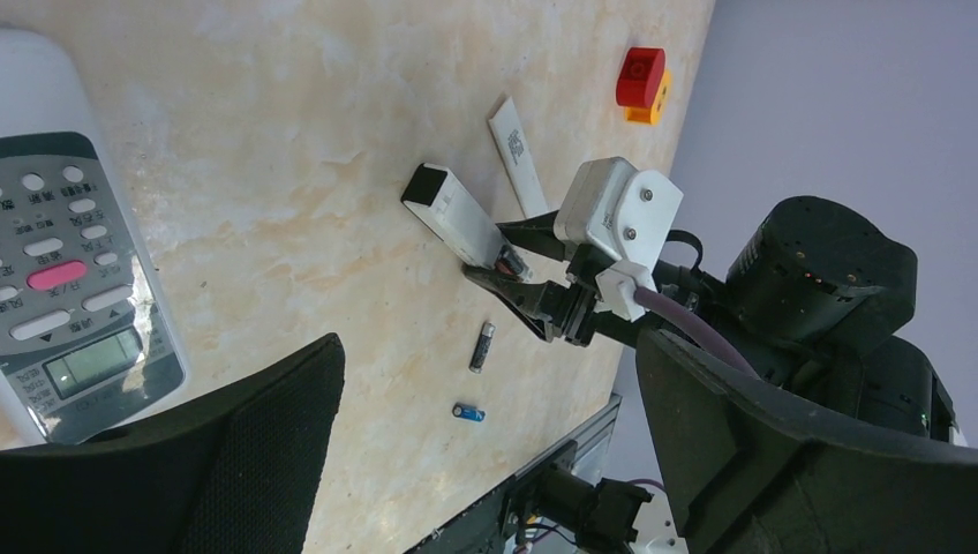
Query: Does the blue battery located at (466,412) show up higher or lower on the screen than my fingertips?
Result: The blue battery located at (466,412) is lower in the camera image.
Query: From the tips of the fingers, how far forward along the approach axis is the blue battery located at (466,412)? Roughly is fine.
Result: It's 11 centimetres.
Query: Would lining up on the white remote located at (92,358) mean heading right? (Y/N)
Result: N
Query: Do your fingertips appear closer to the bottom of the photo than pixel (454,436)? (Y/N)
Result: N.
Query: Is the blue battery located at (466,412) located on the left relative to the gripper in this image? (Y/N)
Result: Y
